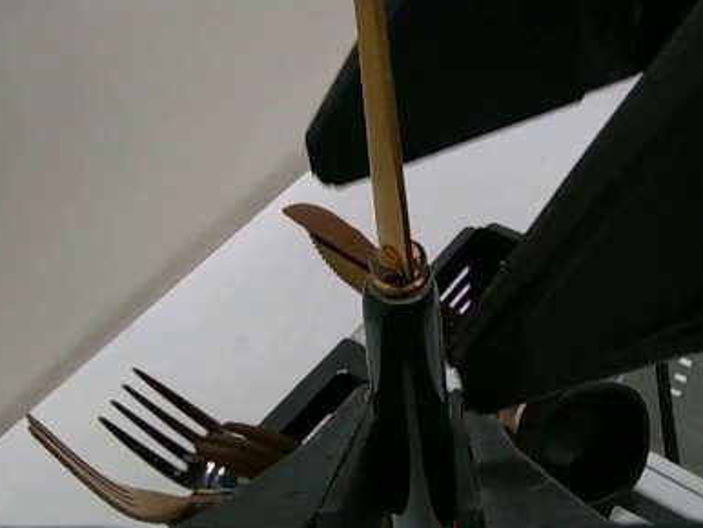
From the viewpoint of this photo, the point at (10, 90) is 41.6cm away.
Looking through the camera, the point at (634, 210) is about 7.8cm away.
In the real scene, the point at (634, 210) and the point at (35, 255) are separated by 44.3cm, point to point.
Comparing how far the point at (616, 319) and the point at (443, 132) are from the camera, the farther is the point at (443, 132).
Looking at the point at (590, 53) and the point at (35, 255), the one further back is the point at (35, 255).
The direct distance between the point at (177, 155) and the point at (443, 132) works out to 40.4cm.
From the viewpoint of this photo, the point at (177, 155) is 52.6cm away.
